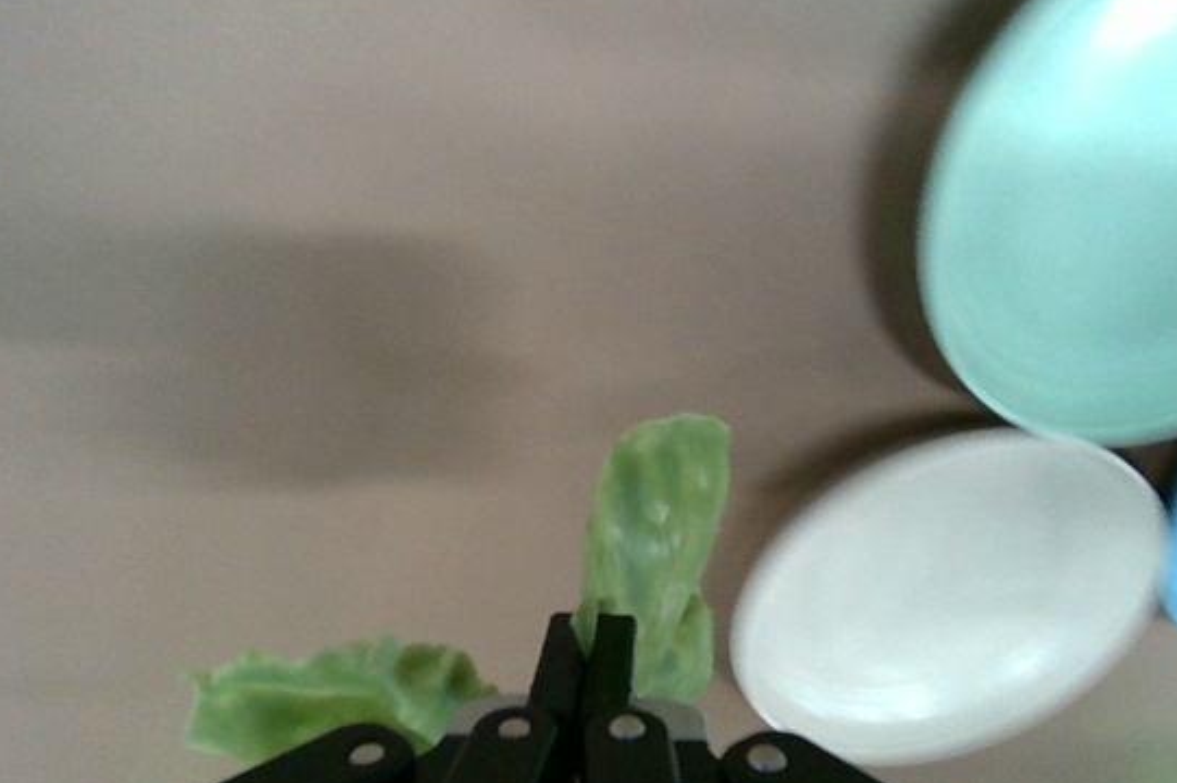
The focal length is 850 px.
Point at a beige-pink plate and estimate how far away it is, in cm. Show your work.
Location: (947, 594)
Edges: (747, 698), (1155, 494)
Size in pixels = sqrt((1155 - 747)^2 + (698 - 494)^2) = 456 px
True size: about 19.5 cm
Depth = focal length * true size / size in pixels = 850 * 19.5 / 456 = 36.3 cm
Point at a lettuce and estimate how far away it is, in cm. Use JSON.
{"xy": [655, 549], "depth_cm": 15.9}
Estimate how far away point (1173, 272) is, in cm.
32.0
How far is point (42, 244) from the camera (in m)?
0.257
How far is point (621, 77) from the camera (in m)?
0.258
